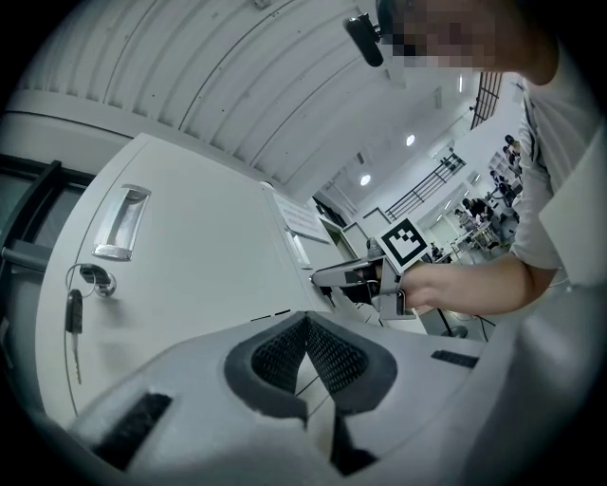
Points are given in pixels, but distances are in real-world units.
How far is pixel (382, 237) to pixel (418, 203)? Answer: About 7.07 m
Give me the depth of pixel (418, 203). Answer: About 5.09 m
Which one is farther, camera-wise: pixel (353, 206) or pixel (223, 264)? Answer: Pixel (353, 206)
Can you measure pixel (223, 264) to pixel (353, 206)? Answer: About 6.79 m
